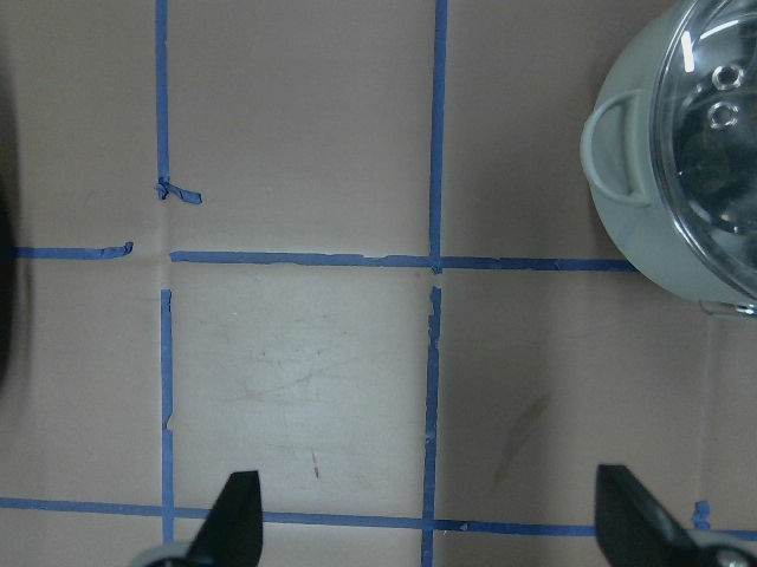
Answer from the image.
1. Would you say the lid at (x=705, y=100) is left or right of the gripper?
Right.
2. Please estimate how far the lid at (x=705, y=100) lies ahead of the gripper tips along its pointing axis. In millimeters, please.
197 mm.
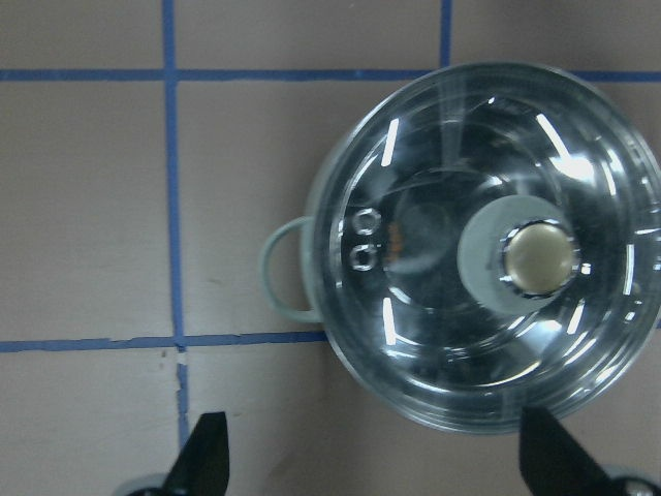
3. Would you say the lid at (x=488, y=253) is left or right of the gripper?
Right.
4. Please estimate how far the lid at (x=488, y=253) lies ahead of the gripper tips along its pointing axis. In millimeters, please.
112 mm.
